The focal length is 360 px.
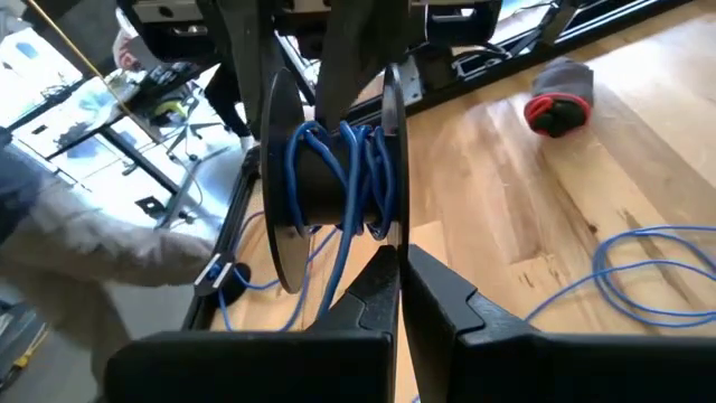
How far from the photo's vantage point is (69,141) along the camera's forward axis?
2.242m

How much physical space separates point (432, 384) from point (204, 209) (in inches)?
116.30

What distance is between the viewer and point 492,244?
0.356 metres

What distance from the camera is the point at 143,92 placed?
205.8 cm

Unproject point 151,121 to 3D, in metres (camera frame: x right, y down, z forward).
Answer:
(-1.971, -0.788, 3.379)

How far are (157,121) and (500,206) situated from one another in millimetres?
3763

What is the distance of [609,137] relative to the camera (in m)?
0.375

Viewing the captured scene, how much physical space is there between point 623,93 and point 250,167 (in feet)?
1.903

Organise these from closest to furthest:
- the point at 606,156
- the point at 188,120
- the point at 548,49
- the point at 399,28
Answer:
the point at 399,28 < the point at 606,156 < the point at 548,49 < the point at 188,120

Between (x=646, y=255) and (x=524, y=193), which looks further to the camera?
(x=524, y=193)

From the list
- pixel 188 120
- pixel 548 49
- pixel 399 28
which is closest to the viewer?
pixel 399 28

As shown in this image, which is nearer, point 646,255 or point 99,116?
point 646,255

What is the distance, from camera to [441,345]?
0.220 ft

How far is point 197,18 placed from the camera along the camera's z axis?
0.608 ft

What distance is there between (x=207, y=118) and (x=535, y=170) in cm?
362.8

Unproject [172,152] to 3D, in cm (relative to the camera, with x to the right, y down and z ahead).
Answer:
(-179.7, -50.0, 343.7)

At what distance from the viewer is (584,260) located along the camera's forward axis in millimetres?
304

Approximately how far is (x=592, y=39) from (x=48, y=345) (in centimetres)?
335.4

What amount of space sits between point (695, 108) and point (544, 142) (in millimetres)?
135

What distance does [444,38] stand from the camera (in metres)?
0.194

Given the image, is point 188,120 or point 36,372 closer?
point 36,372

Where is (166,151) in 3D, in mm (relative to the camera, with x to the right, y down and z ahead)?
(-1852, -509, 3418)

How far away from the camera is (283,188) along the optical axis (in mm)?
116
